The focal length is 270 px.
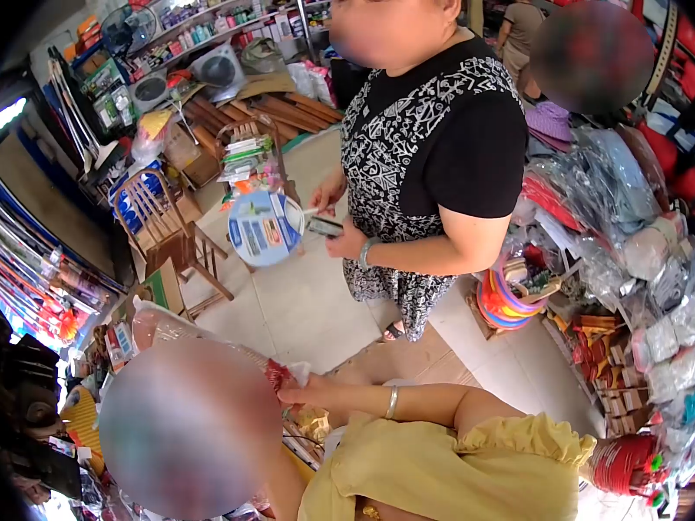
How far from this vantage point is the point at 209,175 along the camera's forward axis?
2141 millimetres

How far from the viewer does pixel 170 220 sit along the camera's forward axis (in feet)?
4.721

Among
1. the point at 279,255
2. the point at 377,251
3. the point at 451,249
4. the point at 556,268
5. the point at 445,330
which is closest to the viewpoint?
the point at 451,249

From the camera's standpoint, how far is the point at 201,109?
152.3 centimetres

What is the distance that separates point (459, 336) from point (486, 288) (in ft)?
1.053

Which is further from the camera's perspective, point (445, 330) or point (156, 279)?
point (445, 330)

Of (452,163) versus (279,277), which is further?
(279,277)

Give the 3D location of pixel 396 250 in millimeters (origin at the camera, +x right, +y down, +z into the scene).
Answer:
(93, -20, 508)

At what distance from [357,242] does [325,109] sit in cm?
221.9

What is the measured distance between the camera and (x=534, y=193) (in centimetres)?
83.5

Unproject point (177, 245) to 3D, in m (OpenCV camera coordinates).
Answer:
(-1.002, -0.093, 1.341)

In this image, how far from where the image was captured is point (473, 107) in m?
0.261

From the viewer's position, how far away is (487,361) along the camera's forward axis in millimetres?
1248

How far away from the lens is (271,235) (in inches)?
25.94

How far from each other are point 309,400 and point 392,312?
110.9 cm

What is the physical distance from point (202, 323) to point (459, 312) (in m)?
1.568

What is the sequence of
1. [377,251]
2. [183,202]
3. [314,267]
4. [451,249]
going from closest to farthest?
1. [451,249]
2. [377,251]
3. [314,267]
4. [183,202]

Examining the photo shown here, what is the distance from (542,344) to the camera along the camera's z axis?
1213 millimetres

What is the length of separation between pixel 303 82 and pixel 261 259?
2.307 m

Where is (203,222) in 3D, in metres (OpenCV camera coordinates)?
(-1.187, -0.314, 1.952)

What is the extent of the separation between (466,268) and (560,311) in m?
1.099

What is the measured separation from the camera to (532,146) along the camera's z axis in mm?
871

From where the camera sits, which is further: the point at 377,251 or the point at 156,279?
the point at 156,279
